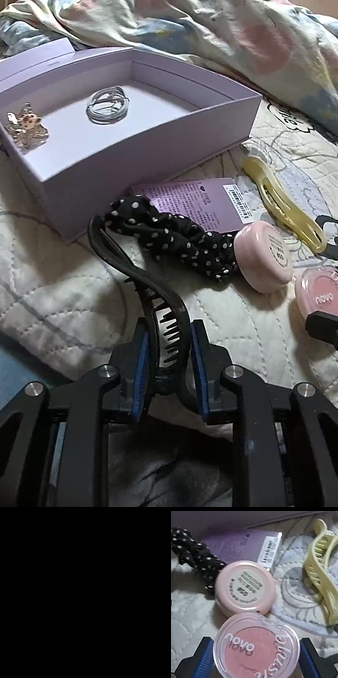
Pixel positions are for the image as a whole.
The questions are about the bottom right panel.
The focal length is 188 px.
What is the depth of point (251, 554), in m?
0.181
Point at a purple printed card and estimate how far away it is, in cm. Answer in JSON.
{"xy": [242, 545], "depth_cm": 18.9}
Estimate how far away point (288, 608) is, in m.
0.154
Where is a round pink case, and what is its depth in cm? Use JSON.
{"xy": [245, 586], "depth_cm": 14.6}
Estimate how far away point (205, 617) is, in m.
0.160
